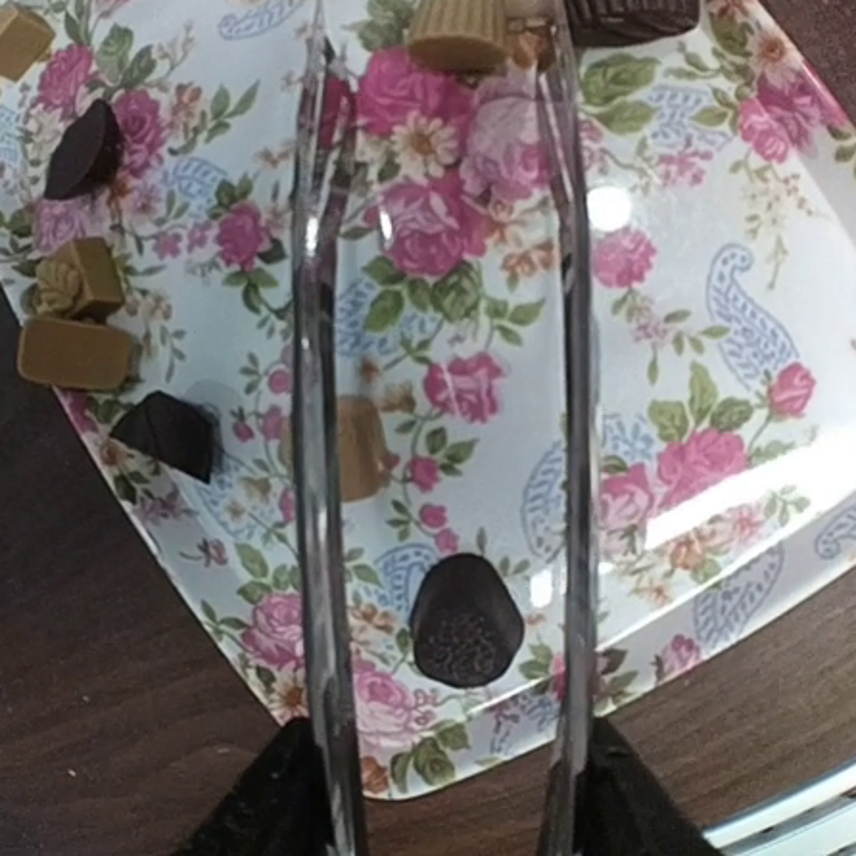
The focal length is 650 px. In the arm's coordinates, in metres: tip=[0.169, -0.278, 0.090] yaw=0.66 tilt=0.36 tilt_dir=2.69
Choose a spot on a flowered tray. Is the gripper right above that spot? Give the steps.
Flowered tray: at (797, 394)
Spot straight below the gripper: (490, 600)
Gap right in the image ≈ 0.077 m
Gap up in the image ≈ 0.052 m
Image right, in the arm's axes = (cos(yaw), sin(yaw)) = (cos(0.66), sin(0.66)) = (0.790, 0.613)
Image up, in the arm's axes = (-sin(yaw), cos(yaw)) = (-0.613, 0.790)
Move = gap right × image right + gap up × image up = 0.077 × (0.790, 0.613) + 0.052 × (-0.613, 0.790) = (0.029, 0.088) m
Goal = tip + move = (0.169, -0.278) + (0.029, 0.088) = (0.198, -0.190) m
Length of the move = √(0.029² + 0.088²) = 0.093 m
Lined up (within 0.02 m)? 0.093 ≥ 0.02, so no
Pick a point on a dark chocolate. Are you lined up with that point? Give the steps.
Dark chocolate: at (166, 428)
Spot straight below the gripper: (490, 600)
Gap right in the image ≈ -0.082 m
Gap up in the image ≈ 0.042 m
Image right, in the arm's axes = (cos(yaw), sin(yaw)) = (cos(0.66), sin(0.66)) = (0.790, 0.613)
Image up, in the arm's axes = (-sin(yaw), cos(yaw)) = (-0.613, 0.790)
Move = gap right × image right + gap up × image up = -0.082 × (0.790, 0.613) + 0.042 × (-0.613, 0.790) = (-0.091, -0.017) m
Goal = tip + move = (0.169, -0.278) + (-0.091, -0.017) = (0.078, -0.295) m
Length of the move = √((-0.091)² + (-0.017)²) = 0.093 m
Lined up (within 0.02 m)? 0.093 ≥ 0.02, so no
